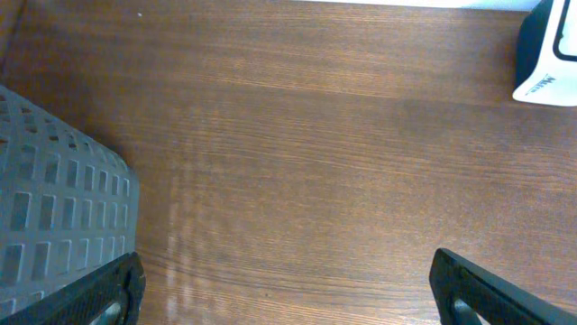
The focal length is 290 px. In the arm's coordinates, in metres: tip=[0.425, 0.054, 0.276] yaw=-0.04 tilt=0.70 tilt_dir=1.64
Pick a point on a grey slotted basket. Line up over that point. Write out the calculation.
Grey slotted basket: pixel (68, 183)
Spot straight below the gripper: (307, 243)
Offset right in the picture ≈ -0.209 m
Offset up in the picture ≈ 0.052 m
Picture right, in the arm's axes = (cos(yaw), sin(yaw)) = (cos(-0.04), sin(-0.04)) = (0.999, -0.040)
Picture up, in the arm's axes = (-sin(yaw), cos(yaw)) = (0.040, 0.999)
Move = offset right × picture right + offset up × picture up = -0.209 × (0.999, -0.040) + 0.052 × (0.040, 0.999) = (-0.207, 0.060) m
New position = tip + move = (0.425, 0.054) + (-0.207, 0.060) = (0.218, 0.114) m
Length of the move = √((-0.207)² + 0.060²) = 0.216 m
Lined up before the move (within 0.02 m)? 0.216 ≥ 0.02, so no
